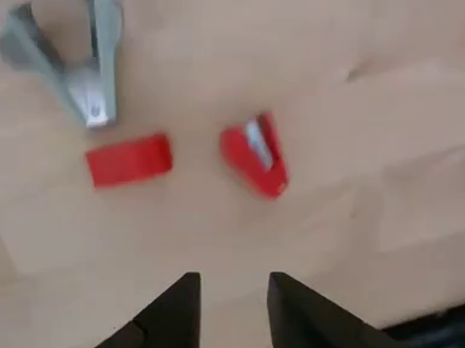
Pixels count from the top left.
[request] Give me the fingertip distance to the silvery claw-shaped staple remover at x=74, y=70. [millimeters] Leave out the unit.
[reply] 128
